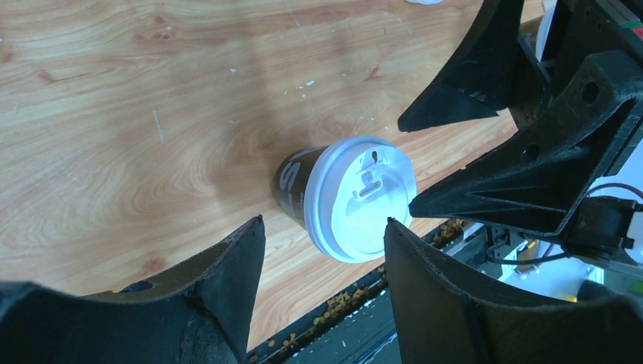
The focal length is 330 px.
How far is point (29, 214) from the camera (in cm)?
20.3
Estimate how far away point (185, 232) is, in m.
0.256
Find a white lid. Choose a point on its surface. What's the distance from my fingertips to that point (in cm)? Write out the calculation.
Where the fingertips would meet: at (324, 223), depth: about 14.9 cm
White lid: at (360, 189), depth: about 20.8 cm
Forward = object depth - fingertip depth = 20.8 - 14.9 = 5.9 cm
Right of the fingertips: about 2.2 cm
Down from the fingertips: about -1.5 cm
Straight-line distance = sqrt(forward^2 + right^2 + down^2) = sqrt(5.9^2 + 2.2^2 + (-1.5)^2) = 6.5 cm
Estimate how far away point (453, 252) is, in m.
0.452
